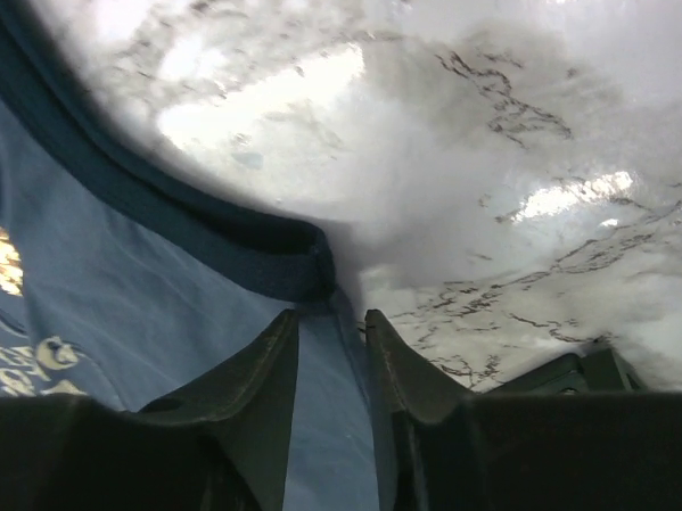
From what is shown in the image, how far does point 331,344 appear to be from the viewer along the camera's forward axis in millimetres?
177

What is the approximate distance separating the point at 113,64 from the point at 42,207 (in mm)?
68

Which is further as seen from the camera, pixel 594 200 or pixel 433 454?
pixel 594 200

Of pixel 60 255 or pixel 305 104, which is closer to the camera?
pixel 305 104

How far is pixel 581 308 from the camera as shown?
14.5 cm

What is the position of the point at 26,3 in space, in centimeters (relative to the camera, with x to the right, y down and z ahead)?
(-10.2, -8.1, 14.6)

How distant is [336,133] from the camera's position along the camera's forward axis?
5.48 inches

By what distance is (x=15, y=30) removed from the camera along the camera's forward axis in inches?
5.81

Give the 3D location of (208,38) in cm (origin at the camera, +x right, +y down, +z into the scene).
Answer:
(-4.0, -6.6, 13.6)

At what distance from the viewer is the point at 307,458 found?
0.221m

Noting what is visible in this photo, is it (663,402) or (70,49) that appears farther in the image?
(70,49)

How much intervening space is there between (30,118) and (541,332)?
195 millimetres

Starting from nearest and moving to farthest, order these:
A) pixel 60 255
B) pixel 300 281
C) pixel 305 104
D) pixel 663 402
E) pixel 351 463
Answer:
1. pixel 663 402
2. pixel 305 104
3. pixel 300 281
4. pixel 60 255
5. pixel 351 463

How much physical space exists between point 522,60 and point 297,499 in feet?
0.748

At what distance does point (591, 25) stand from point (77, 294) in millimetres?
210

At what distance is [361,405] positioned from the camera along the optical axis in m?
0.192

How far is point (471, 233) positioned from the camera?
0.468 feet

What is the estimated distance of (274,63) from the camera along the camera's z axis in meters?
0.134

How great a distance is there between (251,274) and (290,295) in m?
0.016

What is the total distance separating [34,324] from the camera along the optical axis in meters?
0.213

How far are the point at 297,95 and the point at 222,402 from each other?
96 millimetres

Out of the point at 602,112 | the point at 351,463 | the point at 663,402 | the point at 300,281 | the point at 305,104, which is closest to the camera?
the point at 663,402

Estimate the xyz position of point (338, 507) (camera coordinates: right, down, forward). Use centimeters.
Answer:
(-0.1, 13.3, 23.4)
